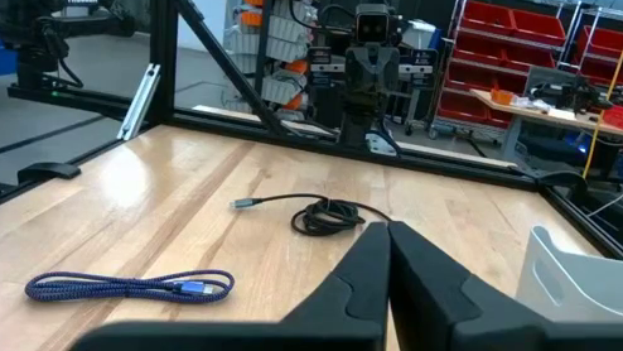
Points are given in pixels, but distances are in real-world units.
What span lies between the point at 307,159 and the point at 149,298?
1.321ft

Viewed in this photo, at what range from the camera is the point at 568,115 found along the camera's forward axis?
225.4cm

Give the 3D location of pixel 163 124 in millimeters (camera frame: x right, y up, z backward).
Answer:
(-266, 93, -756)

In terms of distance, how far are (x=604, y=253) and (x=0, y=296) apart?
0.66 metres

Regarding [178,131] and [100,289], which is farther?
[178,131]

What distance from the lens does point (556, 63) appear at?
3.54 m

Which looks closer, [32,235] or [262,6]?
[32,235]

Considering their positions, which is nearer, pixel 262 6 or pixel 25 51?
pixel 25 51

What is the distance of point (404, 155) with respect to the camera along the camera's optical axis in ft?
2.45

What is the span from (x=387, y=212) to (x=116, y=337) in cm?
52.9

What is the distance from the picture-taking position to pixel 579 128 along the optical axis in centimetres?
215.7

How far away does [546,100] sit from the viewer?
2.45 metres

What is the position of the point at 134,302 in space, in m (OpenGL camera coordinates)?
(-0.139, -0.100, -0.333)

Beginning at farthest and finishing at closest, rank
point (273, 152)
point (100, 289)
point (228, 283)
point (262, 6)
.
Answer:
point (262, 6), point (273, 152), point (228, 283), point (100, 289)

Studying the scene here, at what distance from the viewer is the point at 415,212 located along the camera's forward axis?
0.56 meters

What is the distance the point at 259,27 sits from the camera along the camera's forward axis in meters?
2.56

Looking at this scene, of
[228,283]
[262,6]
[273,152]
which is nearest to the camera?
[228,283]

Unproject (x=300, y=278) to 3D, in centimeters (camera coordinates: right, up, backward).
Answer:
(-0.9, -9.8, -39.1)

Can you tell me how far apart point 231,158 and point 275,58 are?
2177 millimetres

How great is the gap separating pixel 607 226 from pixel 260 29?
101.76 inches

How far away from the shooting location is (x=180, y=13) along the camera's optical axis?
0.69m

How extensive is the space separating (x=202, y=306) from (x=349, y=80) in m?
0.35

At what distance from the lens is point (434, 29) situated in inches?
145.39
